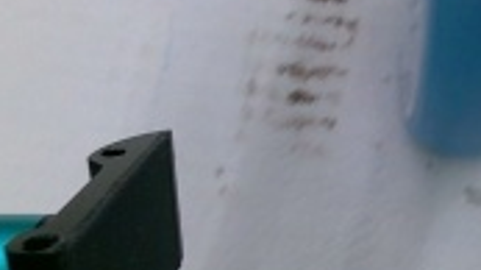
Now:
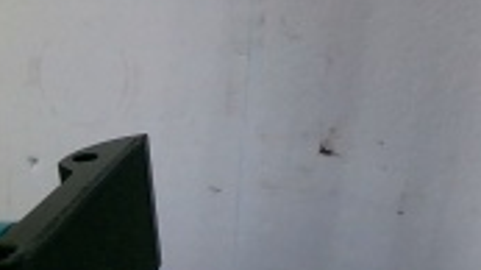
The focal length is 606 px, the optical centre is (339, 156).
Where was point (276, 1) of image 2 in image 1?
hidden
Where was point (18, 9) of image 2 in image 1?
out of view
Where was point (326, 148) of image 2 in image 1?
out of view
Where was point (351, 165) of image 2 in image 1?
out of view
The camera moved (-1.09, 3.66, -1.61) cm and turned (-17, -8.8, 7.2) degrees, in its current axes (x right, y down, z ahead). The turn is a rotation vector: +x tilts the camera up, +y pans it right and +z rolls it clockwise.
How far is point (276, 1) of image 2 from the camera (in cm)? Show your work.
In image 1: hidden, so can't triangulate
Depth by eye: about 26.7 cm
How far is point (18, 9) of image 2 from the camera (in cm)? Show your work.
In image 1: out of view, so can't triangulate
Depth by eye: about 29.7 cm
